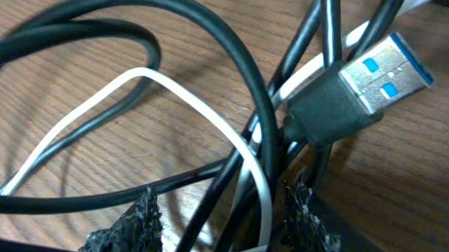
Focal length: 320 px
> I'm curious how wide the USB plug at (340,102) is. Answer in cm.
1.7 cm
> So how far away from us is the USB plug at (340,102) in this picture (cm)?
7.8 cm
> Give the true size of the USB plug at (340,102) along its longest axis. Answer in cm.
3.8 cm
